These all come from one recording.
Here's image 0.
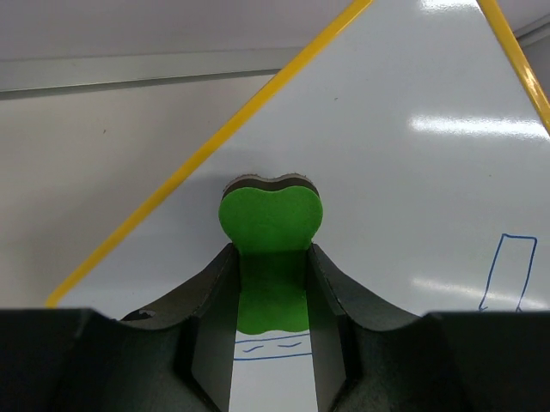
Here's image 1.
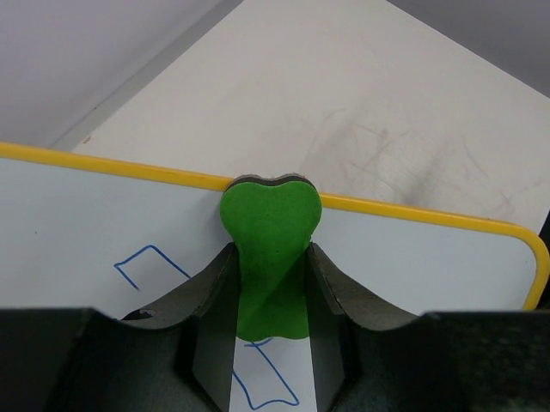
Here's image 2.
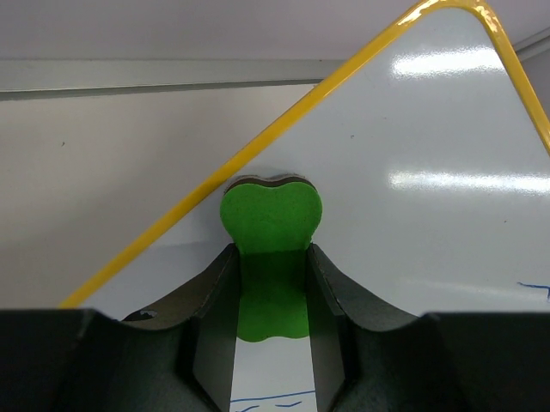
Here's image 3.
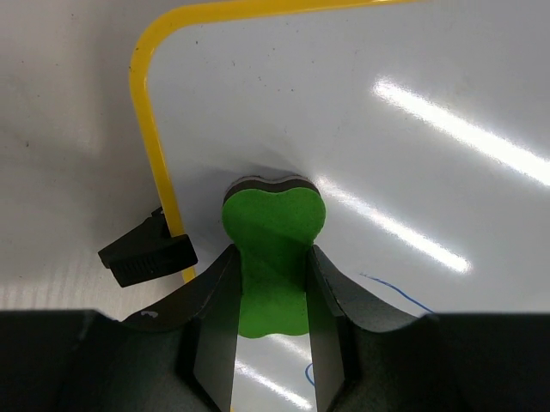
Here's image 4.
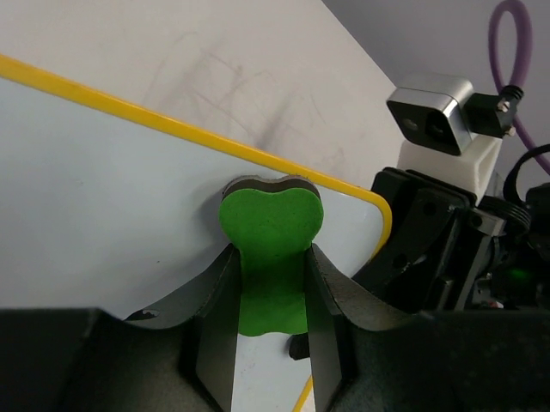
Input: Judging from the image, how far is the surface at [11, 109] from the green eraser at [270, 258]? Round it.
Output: It's about 9 centimeters.
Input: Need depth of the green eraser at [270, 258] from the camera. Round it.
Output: Its depth is about 13 centimeters.
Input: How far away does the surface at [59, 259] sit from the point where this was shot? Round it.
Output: The surface at [59, 259] sits about 12 centimeters away.
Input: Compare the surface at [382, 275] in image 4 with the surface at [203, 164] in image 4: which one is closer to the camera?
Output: The surface at [203, 164] in image 4 is nearer the lens.
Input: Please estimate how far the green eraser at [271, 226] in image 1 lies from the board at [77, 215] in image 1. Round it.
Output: About 9 centimeters, straight-line.
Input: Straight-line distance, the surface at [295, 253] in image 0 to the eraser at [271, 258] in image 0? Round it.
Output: About 1 centimeter.
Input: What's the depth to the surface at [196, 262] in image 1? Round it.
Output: Somewhere near 16 centimeters.
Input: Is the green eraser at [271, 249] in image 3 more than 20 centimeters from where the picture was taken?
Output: No
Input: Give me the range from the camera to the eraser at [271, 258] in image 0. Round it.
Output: I'd estimate 14 centimeters.
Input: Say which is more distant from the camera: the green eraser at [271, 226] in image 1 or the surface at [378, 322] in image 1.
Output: Farther: the green eraser at [271, 226] in image 1
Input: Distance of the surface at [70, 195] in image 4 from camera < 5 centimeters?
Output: No
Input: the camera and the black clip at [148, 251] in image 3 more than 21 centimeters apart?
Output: No
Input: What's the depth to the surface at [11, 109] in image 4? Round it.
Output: Somewhere near 9 centimeters.
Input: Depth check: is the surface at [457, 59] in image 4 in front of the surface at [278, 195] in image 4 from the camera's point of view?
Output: No
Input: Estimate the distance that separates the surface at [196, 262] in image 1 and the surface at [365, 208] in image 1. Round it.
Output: It comes to 8 centimeters.
